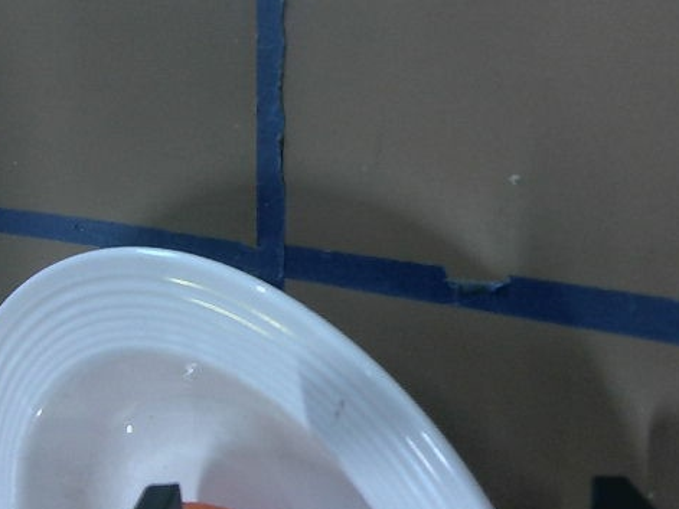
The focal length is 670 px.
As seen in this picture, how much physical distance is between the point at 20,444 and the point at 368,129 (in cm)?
16.5

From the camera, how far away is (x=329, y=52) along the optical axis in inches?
6.87

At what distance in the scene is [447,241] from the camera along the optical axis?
6.54 inches

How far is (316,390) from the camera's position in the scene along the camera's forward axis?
0.158 meters

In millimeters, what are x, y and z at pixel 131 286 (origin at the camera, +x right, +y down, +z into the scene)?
(-57, 9, 184)

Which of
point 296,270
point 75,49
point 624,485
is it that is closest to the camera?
point 624,485

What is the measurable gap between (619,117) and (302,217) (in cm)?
8.6

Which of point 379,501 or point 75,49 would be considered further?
point 75,49

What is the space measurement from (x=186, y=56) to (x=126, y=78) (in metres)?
0.027

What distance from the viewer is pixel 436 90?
0.161m

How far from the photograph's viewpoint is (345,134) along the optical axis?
17.6 cm

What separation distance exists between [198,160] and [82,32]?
0.064 meters

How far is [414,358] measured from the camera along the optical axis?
177 millimetres

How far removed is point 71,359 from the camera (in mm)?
208

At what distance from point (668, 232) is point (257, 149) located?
10.9 cm

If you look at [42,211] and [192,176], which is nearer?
[192,176]

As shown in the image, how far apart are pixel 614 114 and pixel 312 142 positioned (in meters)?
0.077

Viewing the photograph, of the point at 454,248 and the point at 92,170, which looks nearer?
the point at 454,248

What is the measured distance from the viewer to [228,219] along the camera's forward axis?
0.202 m

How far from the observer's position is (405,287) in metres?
0.174

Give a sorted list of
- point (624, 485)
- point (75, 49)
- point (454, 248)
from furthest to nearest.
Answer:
1. point (75, 49)
2. point (454, 248)
3. point (624, 485)

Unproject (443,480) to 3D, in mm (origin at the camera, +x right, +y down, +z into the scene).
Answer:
(22, 49, 143)

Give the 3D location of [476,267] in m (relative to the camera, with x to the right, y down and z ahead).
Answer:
(0.034, 0.003, 0.163)
